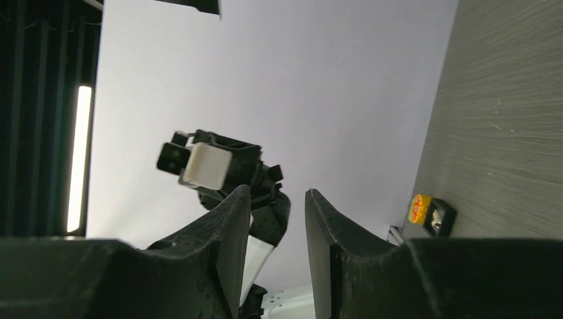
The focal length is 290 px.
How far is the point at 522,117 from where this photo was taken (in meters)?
0.409

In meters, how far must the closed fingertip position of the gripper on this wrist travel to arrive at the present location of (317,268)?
0.060

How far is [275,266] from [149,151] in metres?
0.512

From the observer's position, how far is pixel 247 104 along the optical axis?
81.4cm

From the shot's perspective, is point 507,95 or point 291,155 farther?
point 291,155

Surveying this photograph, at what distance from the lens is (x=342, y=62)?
780 mm

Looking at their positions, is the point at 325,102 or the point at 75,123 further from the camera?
the point at 75,123

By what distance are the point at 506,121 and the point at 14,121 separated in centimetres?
338.4

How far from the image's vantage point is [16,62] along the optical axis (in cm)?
249.2

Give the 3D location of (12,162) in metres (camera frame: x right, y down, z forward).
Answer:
(-2.342, 0.016, 2.463)

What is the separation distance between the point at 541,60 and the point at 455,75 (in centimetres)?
23.7

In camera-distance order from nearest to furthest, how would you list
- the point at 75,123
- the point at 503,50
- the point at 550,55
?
the point at 550,55 → the point at 503,50 → the point at 75,123

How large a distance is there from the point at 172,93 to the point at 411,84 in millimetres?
669

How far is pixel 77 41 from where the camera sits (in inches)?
121.69

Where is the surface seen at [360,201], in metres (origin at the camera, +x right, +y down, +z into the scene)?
(0.224, 0.116, 0.828)

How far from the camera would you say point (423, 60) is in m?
0.764

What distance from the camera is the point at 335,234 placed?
0.083 metres

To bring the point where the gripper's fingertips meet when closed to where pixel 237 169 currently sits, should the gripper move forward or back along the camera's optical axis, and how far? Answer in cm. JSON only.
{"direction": "forward", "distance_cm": 20.3}

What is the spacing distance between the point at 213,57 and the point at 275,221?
548mm

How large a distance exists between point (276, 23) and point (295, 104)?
22.4cm

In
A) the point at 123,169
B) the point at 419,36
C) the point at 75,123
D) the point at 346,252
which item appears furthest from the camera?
the point at 75,123

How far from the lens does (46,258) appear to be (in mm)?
33

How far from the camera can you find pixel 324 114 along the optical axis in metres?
0.802

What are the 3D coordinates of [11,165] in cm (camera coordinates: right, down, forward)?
(-233.8, 3.9, 244.7)

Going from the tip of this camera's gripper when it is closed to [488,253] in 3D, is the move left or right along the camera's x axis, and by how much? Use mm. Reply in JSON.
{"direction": "right", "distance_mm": 27}

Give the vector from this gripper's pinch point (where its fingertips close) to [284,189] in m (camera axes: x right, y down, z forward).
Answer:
(0.007, 0.068, 0.689)

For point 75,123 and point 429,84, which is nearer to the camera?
point 429,84
